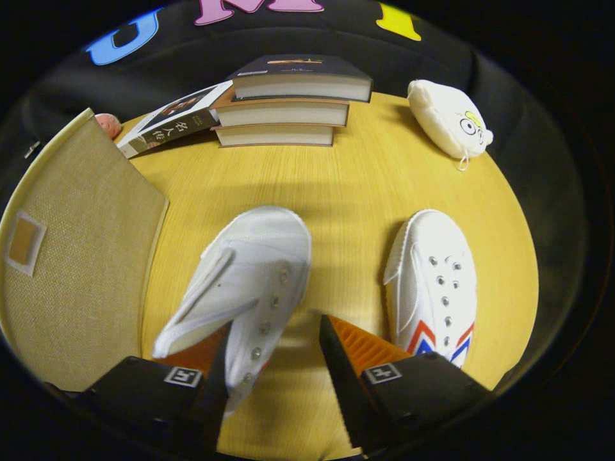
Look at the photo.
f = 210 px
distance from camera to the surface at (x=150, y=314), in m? about 0.164 metres
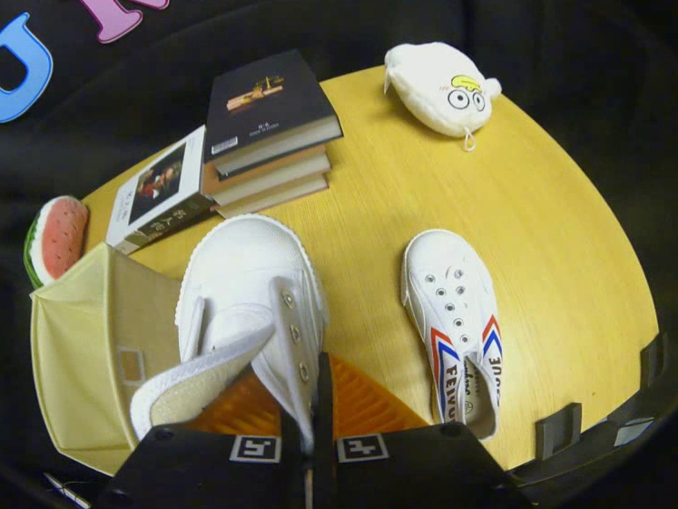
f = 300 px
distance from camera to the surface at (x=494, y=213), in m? about 0.335 metres
